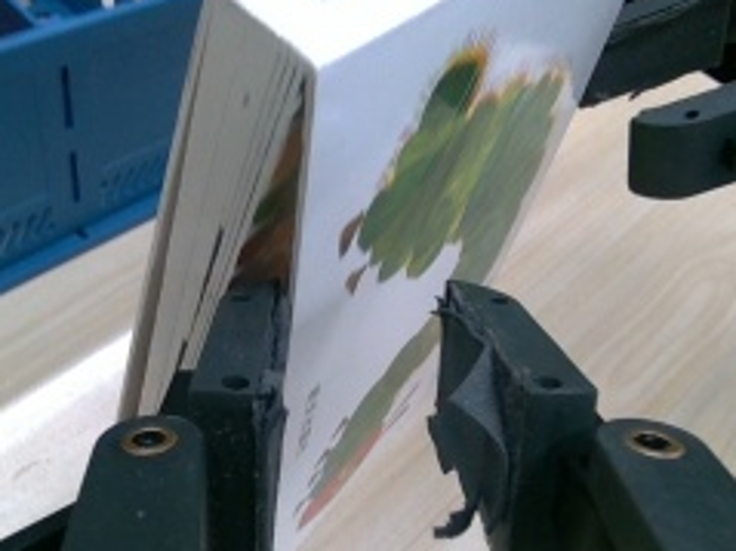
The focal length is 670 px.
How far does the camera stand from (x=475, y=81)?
5.09 inches

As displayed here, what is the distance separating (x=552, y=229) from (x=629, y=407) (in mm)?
99

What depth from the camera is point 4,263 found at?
9.36 inches

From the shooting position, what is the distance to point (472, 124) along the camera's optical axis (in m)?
0.140

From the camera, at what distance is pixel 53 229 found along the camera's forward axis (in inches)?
9.73

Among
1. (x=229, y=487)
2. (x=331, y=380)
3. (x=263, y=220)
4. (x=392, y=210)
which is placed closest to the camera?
(x=229, y=487)

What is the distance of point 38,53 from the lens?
19.3cm

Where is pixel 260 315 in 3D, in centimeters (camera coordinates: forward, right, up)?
(8.8, -1.5, -0.5)

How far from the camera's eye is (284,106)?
3.56 inches

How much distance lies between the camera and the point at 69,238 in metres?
0.256

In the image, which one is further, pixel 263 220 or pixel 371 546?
pixel 371 546

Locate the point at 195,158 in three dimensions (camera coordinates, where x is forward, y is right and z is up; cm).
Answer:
(10.5, -2.7, 1.9)

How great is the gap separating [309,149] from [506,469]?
49 millimetres

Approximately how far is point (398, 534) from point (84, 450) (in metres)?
0.109

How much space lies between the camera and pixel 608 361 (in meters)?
0.301

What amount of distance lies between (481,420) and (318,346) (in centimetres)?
5.7

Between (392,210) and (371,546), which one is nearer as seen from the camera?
(392,210)

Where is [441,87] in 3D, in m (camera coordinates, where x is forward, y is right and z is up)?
(0.118, 0.012, 0.032)

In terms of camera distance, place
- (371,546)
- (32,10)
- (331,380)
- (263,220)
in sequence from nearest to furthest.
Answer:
(263,220) → (331,380) → (371,546) → (32,10)

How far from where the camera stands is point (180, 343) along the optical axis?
0.128 meters

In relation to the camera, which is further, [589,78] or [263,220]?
[589,78]

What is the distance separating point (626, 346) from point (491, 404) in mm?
246

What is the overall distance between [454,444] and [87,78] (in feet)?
0.601
